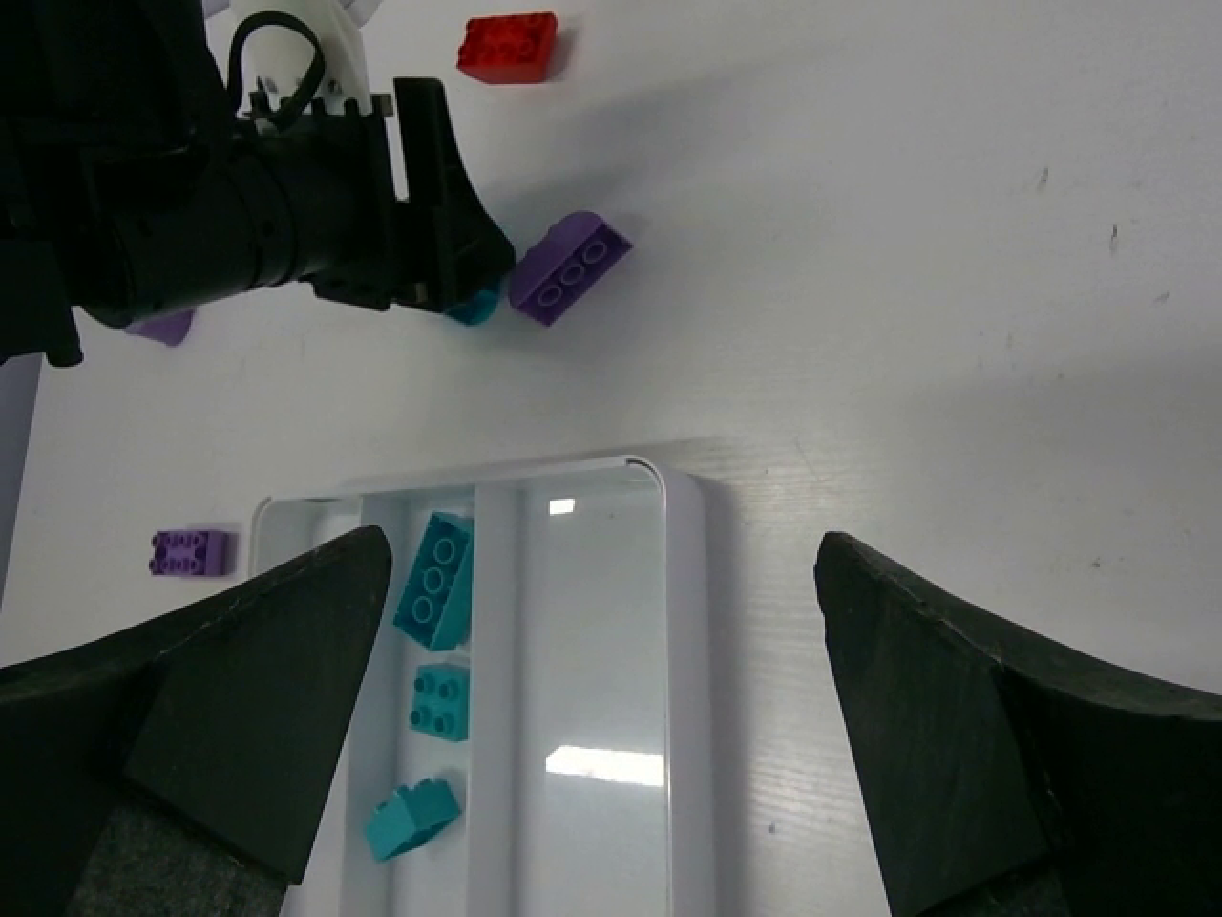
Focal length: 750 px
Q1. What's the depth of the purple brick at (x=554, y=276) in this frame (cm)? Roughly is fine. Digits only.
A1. 38

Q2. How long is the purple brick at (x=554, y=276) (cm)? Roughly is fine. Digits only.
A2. 6

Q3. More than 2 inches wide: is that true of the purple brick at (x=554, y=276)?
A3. nope

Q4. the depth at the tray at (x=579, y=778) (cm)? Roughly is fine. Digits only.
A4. 35

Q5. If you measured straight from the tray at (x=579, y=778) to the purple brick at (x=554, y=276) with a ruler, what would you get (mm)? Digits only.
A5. 244

